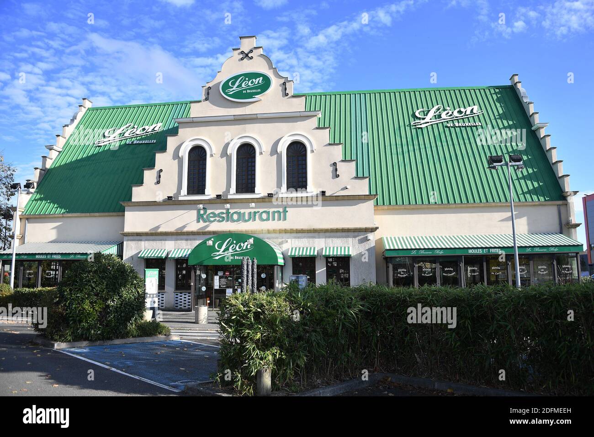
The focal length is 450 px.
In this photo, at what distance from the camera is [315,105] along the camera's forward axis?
31.9 m

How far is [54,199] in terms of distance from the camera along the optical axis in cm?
2973

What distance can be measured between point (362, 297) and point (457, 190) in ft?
60.6

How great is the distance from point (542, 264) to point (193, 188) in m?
19.8

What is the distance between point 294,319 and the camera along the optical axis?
8797 mm

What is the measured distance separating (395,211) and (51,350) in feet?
61.2

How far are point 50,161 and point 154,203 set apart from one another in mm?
10757

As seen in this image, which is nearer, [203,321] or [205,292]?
[203,321]

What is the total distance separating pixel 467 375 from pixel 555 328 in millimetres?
1841

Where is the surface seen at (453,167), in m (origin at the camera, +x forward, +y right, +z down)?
(27.34, 9.40, -3.10)

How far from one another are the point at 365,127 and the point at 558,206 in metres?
12.3

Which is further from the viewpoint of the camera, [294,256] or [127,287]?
[294,256]

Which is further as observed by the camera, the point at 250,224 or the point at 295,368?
the point at 250,224

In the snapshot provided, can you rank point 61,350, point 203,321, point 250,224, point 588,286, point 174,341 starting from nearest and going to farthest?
point 588,286
point 61,350
point 174,341
point 203,321
point 250,224

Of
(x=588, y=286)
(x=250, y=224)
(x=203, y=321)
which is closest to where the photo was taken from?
(x=588, y=286)

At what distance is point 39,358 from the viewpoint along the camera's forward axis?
12000mm

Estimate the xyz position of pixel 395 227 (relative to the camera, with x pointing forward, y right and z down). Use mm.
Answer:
(26172, 5650, 540)

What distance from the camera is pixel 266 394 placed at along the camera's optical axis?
7973 mm

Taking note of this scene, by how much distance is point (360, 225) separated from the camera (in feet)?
81.5

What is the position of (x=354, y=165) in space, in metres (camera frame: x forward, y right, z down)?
(25.48, 3.22, -2.96)

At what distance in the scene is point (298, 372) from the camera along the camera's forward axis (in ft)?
28.5

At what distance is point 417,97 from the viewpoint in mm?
31375

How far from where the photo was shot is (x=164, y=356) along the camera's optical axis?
12898 mm
